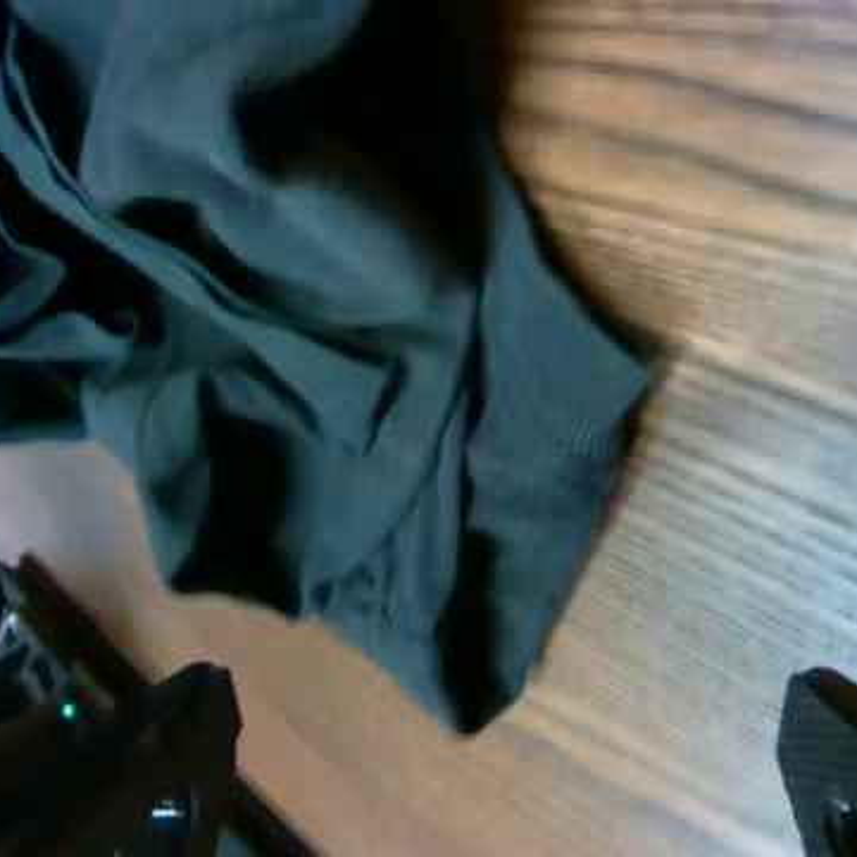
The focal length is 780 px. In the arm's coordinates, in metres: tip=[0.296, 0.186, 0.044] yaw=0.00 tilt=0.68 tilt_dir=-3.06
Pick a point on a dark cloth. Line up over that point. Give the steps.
Dark cloth: at (253, 241)
Where the gripper would land: (715, 510)
Error right in the picture ≈ -0.070 m
Error up in the picture ≈ 0.043 m
Picture right, in the arm's axes = (cos(yaw), sin(yaw)) = (cos(0.00), sin(0.00)) = (1.000, 0.000)
Picture up, in the arm's axes = (-sin(yaw), cos(yaw)) = (0.000, 1.000)
Move = error right × picture right + error up × picture up = -0.070 × (1.000, 0.000) + 0.043 × (0.000, 1.000) = (-0.070, 0.043) m
Target = tip + move = (0.296, 0.186) + (-0.070, 0.043) = (0.226, 0.229) m
Length of the move = √((-0.070)² + 0.043²) = 0.082 m
Lined up before the move (within 0.02 m)? 0.082 ≥ 0.02, so no
